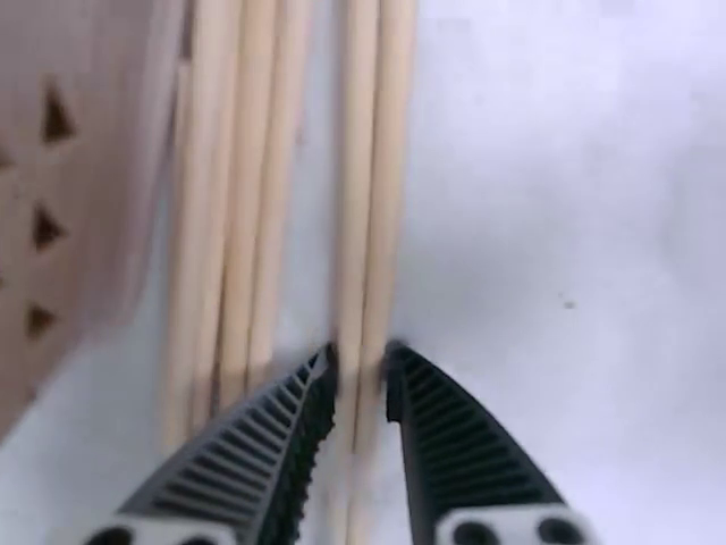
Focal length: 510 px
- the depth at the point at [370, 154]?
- around 11.1 centimeters
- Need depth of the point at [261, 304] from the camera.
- around 12.6 centimeters
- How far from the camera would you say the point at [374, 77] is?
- around 10.5 centimeters
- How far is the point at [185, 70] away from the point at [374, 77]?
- around 3.8 centimeters
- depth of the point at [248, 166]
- around 10.9 centimeters
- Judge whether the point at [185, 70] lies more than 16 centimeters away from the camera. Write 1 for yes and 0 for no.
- 0
